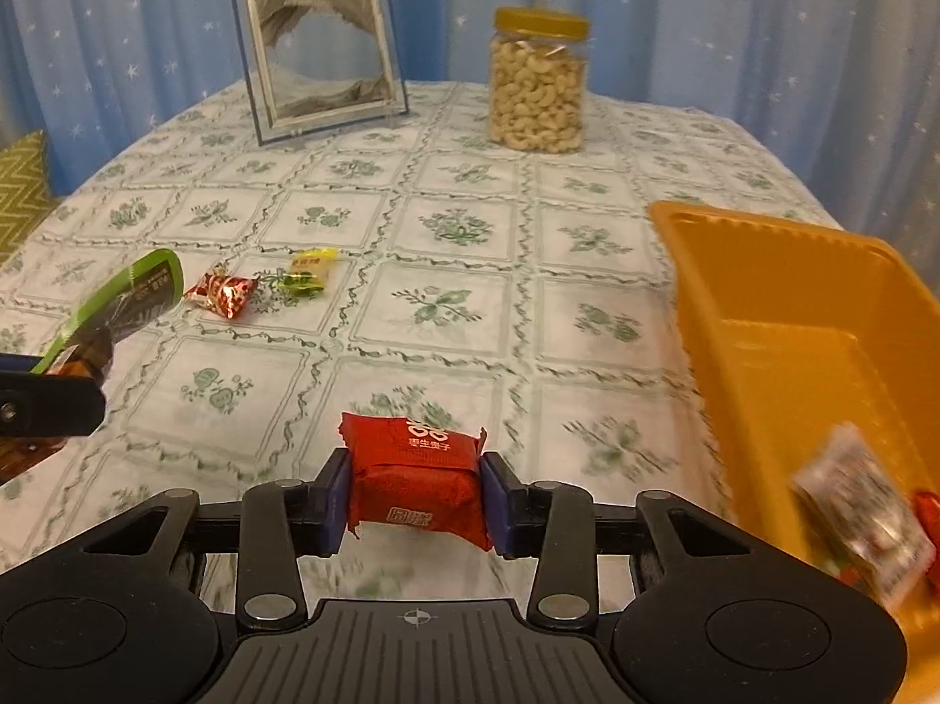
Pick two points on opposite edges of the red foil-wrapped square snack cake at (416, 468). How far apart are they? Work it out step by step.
Physical size ~ 2.8 cm
Endpoints: (410, 527), (422, 424)
Size in the image = sqrt((422 - 410)**2 + (527 - 424)**2) = 104 px
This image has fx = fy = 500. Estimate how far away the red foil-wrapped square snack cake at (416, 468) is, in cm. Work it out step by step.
Distance from the camera = focal length * physical size / size in the image = 500 * 2.8 / 104 = 13.5 cm
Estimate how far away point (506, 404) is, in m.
0.23
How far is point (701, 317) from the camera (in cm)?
17.9
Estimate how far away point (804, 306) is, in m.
0.25
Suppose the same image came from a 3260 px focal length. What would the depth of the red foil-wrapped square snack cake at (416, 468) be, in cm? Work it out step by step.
Distance from the camera = focal length * physical size / size in the image = 3260 * 2.8 / 104 = 87.8 cm
